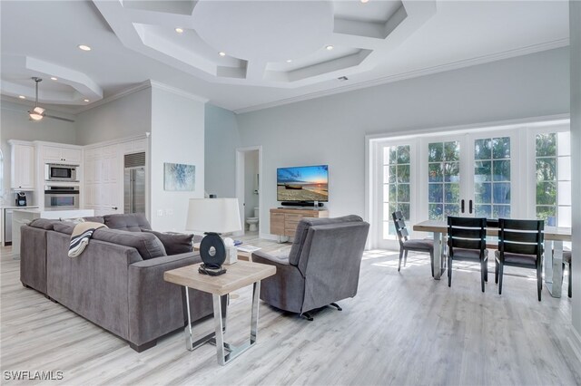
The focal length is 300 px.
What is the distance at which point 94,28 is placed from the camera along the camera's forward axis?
3771 millimetres

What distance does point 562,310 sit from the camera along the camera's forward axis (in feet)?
9.64

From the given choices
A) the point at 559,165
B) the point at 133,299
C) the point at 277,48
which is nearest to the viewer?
the point at 133,299

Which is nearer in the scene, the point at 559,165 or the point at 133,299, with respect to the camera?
the point at 133,299

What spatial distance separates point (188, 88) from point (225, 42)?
107 inches

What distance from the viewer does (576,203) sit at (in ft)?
7.58

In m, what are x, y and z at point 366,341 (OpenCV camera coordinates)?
(0.61, 1.20, 2.38)

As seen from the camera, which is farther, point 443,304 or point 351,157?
point 351,157

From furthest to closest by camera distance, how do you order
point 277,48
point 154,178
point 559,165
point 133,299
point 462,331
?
1. point 154,178
2. point 559,165
3. point 277,48
4. point 462,331
5. point 133,299

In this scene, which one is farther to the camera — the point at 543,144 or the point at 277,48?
the point at 543,144

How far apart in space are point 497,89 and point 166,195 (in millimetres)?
6122

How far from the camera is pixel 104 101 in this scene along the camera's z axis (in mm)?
6629

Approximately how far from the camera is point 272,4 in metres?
2.83

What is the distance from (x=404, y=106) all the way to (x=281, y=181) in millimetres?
3041

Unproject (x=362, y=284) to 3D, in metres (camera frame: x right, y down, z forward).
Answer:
(0.93, 1.19, 3.80)

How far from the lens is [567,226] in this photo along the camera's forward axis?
4414 mm

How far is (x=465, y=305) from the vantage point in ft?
10.2

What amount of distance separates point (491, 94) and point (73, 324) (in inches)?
246

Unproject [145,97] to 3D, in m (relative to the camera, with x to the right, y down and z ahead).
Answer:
(-2.82, -1.87, 5.75)

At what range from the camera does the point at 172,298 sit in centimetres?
233

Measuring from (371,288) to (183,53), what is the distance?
170 inches

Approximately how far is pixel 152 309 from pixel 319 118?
5219 millimetres

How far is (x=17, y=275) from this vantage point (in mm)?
4156
